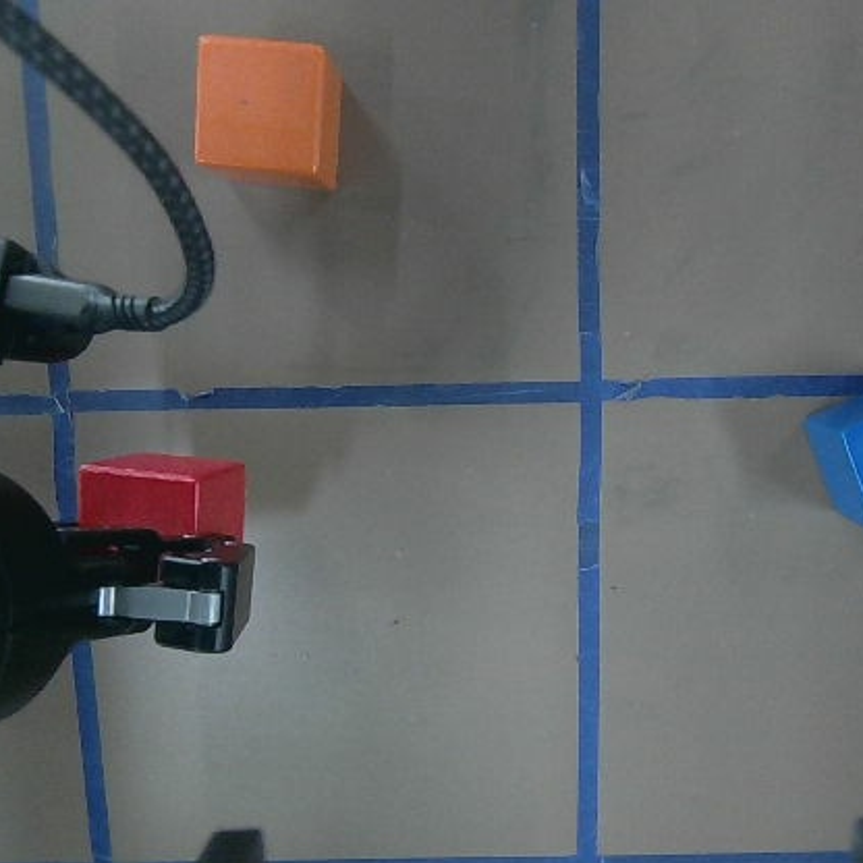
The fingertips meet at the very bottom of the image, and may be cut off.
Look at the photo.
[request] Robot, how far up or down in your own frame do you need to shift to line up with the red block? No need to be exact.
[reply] Up: 4 cm
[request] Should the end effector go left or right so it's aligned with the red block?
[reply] Left
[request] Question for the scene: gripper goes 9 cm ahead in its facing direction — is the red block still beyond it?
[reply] Yes
